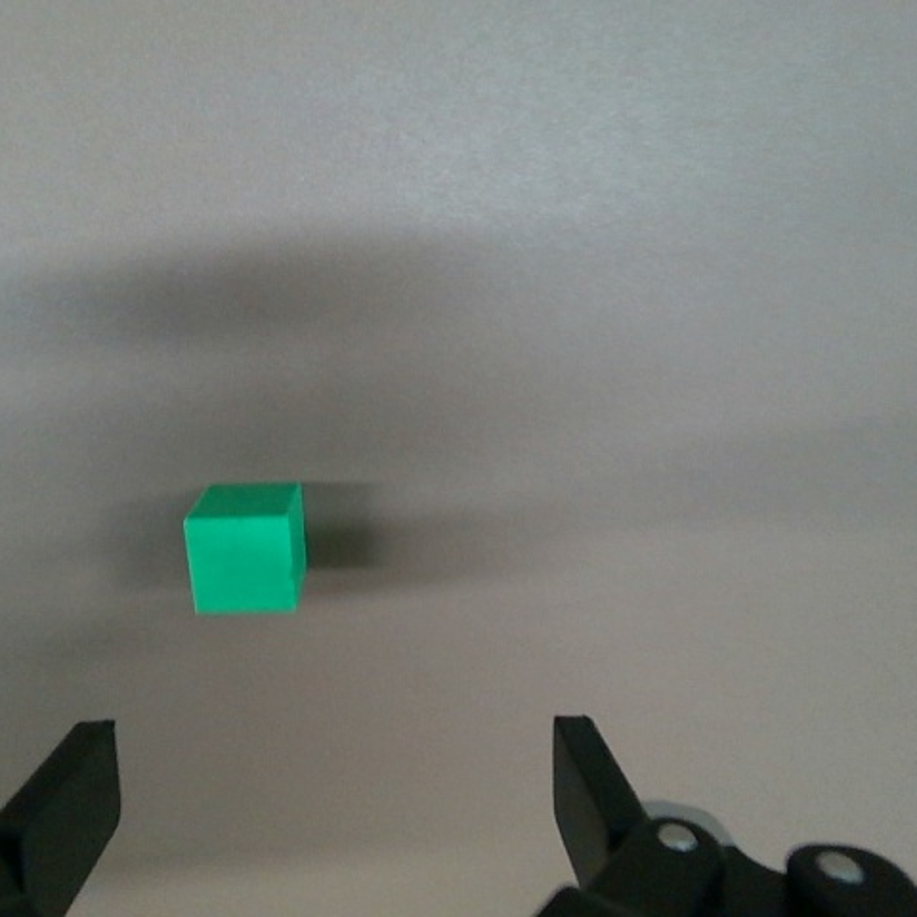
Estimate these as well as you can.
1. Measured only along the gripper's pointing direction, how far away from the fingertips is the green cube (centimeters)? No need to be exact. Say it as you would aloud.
eight centimetres
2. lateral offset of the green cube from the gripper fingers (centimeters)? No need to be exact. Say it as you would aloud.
left three centimetres
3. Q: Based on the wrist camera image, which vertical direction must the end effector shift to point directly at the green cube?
up
